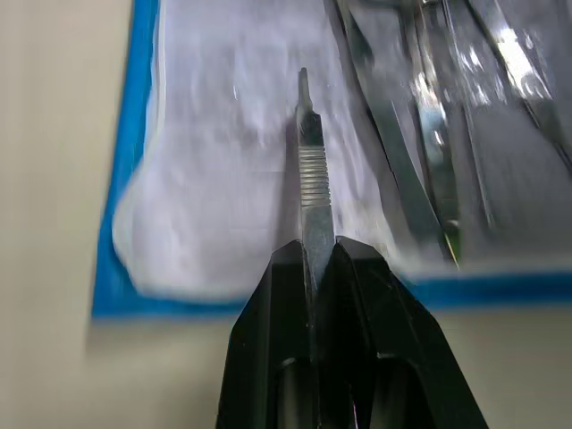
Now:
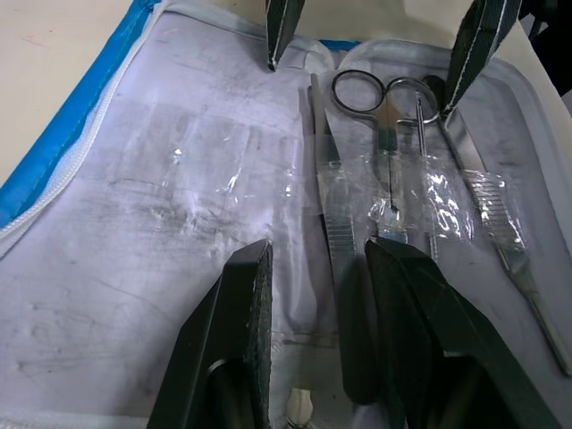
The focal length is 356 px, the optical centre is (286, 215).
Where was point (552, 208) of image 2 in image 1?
out of view
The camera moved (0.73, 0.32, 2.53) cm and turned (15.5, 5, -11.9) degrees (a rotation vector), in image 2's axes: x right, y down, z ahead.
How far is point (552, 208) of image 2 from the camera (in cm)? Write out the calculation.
In image 1: out of view, so can't triangulate
Depth ≈ 12.3 cm
